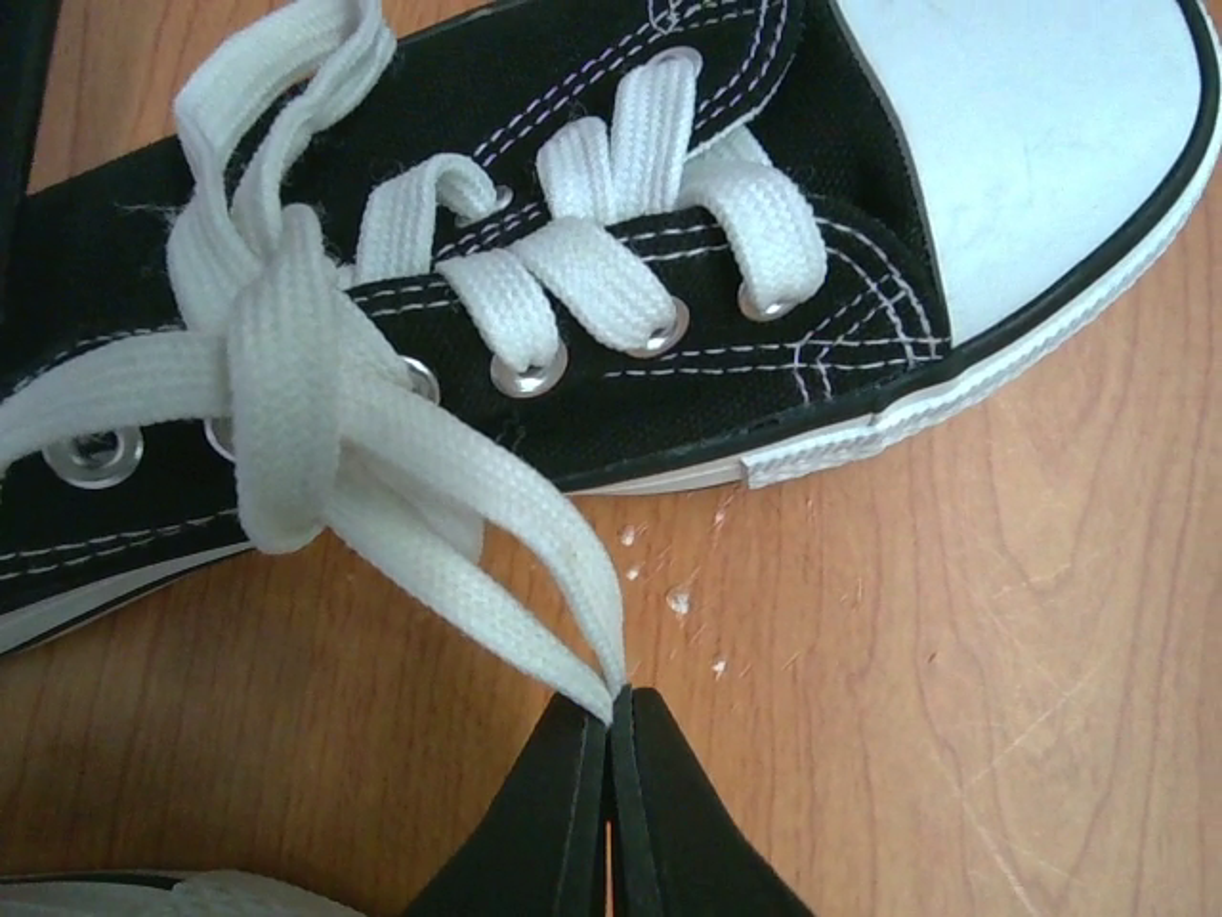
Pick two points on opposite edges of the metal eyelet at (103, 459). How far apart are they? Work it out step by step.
Actual size ≈ 1.0 cm
Endpoints: (52, 471), (141, 452)
Apparent size = √((141 − 52)² + (471 − 452)²) = 91 px
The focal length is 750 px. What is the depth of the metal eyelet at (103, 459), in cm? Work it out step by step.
Distance from the camera = focal length × actual size / apparent size = 750 × 1.0 / 91 = 8.2 cm
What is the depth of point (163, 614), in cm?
13.5
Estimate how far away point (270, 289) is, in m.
0.070
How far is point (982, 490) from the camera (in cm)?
13.4
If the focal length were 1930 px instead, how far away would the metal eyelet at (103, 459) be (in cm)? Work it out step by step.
Distance from the camera = focal length × actual size / apparent size = 1930 × 1.0 / 91 = 21.2 cm
